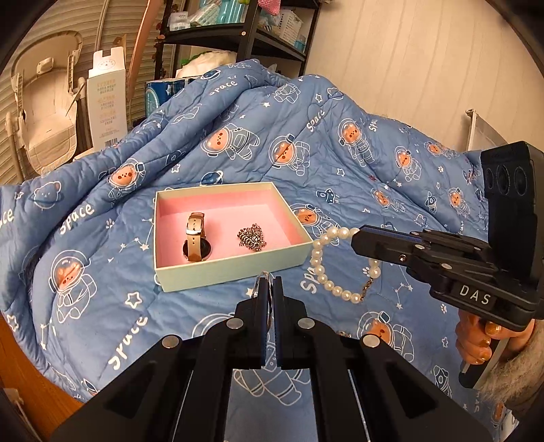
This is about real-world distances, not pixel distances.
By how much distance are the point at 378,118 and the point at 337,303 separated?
60.4 centimetres

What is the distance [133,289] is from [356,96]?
1.459 metres

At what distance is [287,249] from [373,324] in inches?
6.55

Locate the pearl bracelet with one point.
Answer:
[334,265]

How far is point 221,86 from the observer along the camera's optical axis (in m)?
0.391

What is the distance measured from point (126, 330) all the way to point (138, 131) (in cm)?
40.1

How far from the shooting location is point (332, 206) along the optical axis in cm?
43.0

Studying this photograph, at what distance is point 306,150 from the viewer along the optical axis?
0.450 meters

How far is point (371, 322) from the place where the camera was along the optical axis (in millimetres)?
250

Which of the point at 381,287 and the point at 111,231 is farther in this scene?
the point at 381,287

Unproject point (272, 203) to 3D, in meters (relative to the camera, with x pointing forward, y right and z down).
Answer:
(0.369, 0.001, -0.046)

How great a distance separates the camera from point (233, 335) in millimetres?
72

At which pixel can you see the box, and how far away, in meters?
[234, 269], 0.242 meters

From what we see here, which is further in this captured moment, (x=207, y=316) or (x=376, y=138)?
(x=376, y=138)

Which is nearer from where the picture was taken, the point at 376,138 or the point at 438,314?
the point at 438,314

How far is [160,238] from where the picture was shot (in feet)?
0.887

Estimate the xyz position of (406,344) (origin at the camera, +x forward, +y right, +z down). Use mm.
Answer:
(223, 197, 168)

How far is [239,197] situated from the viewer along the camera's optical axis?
0.359 metres

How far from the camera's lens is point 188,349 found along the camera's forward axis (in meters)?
0.067
